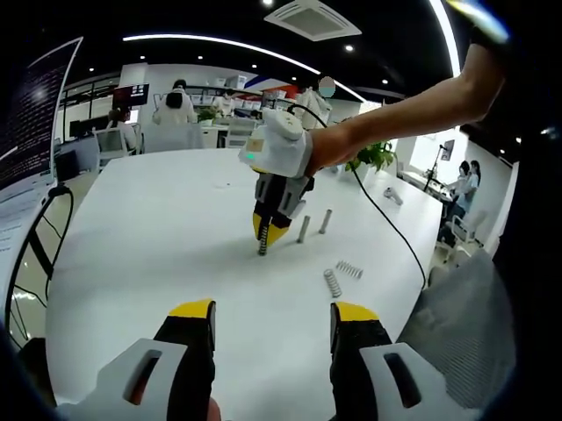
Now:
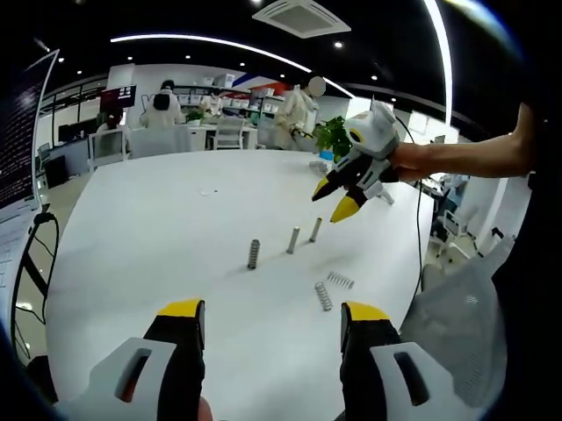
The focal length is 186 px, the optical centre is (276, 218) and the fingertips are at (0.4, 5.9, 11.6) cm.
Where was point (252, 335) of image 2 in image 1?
[259, 321]
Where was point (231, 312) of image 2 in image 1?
[239, 298]
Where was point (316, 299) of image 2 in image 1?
[325, 286]
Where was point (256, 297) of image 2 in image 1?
[265, 283]
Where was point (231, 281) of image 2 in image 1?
[241, 268]
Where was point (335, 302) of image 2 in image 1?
[343, 289]
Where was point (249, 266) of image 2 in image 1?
[260, 251]
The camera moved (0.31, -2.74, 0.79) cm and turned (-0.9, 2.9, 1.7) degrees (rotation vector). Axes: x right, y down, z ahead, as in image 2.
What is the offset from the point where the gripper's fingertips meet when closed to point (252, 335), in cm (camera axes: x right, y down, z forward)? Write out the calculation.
Match in image 1: (259, 321)
Lens distortion: too large to triangulate
Estimated depth ≈ 20.6 cm
Right of the camera ≈ -3.1 cm
Down from the camera ≈ 15.3 cm
Offset = (right, down, depth) - fingertips = (-3.1, 15.3, 20.6) - (0.4, 5.9, 11.6) = (-3.5, 9.4, 9.0) cm
Would the fingertips close on that exact spot? no
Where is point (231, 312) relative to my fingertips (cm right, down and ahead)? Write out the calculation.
Match in image 1: (239, 298)
Lens distortion: too large to triangulate
Estimated depth ≈ 23.1 cm
Right of the camera ≈ -6.3 cm
Down from the camera ≈ 13.2 cm
Offset = (right, down, depth) - fingertips = (-6.3, 13.2, 23.1) - (0.4, 5.9, 11.6) = (-6.7, 7.3, 11.5) cm
Would the fingertips close on that exact spot? no
